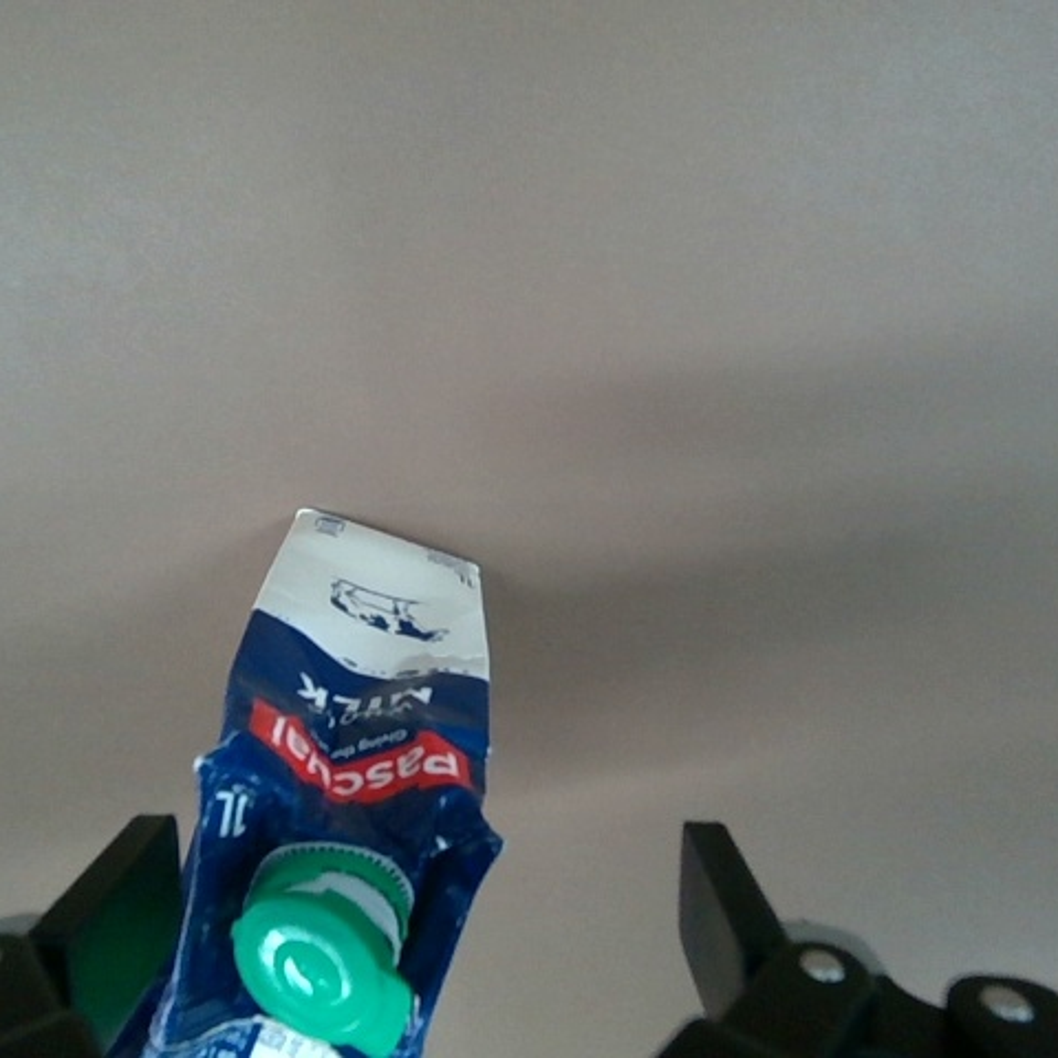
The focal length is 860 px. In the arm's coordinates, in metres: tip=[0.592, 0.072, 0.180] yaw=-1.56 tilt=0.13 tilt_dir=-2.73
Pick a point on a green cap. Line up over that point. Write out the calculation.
Green cap: pixel (320, 931)
Where the gripper would land: (438, 818)
Gap right in the picture ~ -0.021 m
Gap up in the picture ~ -0.005 m
Picture right, in the arm's axes = (cos(yaw), sin(yaw)) = (cos(-1.56), sin(-1.56)) = (0.011, -1.000)
Picture up, in the arm's axes = (-sin(yaw), cos(yaw)) = (1.000, 0.011)
Move = gap right * picture right + gap up * picture up = -0.021 * (0.011, -1.000) + (-0.005) * (1.000, 0.011) = (-0.005, 0.021) m
Target = tip + move = (0.592, 0.072) + (-0.005, 0.021) = (0.587, 0.093) m
Distance to move = sqrt((-0.005)**2 + 0.021**2) = 0.022 m
Already lined up (within 0.02 m)? 0.022 >= 0.02, so no
